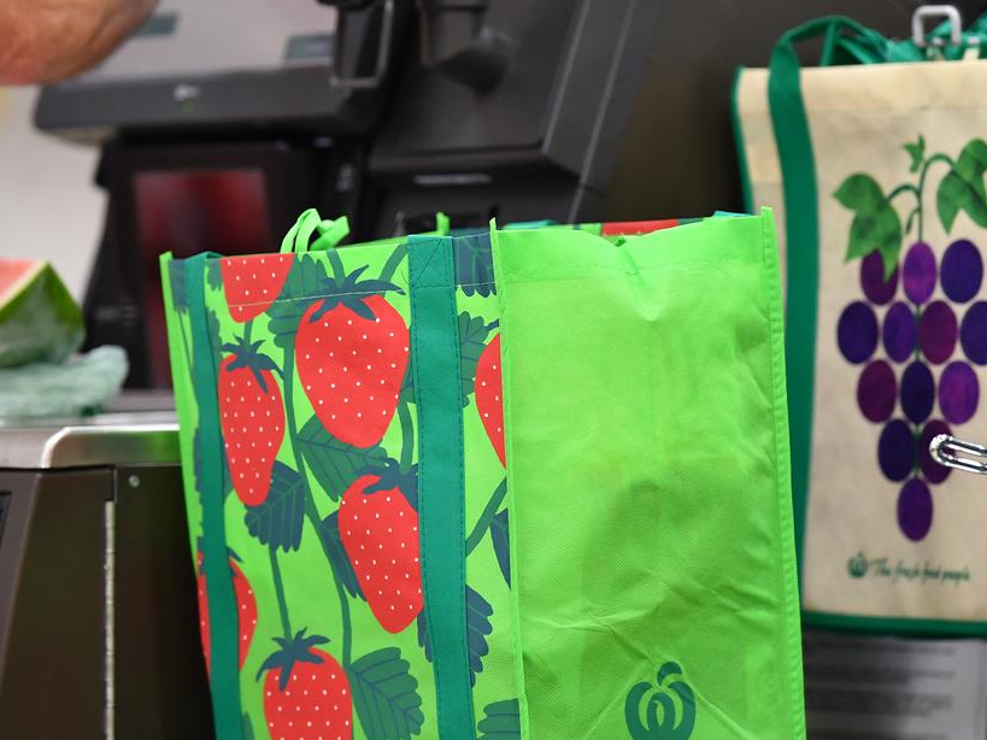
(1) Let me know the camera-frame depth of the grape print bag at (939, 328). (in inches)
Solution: approximately 61.4 in
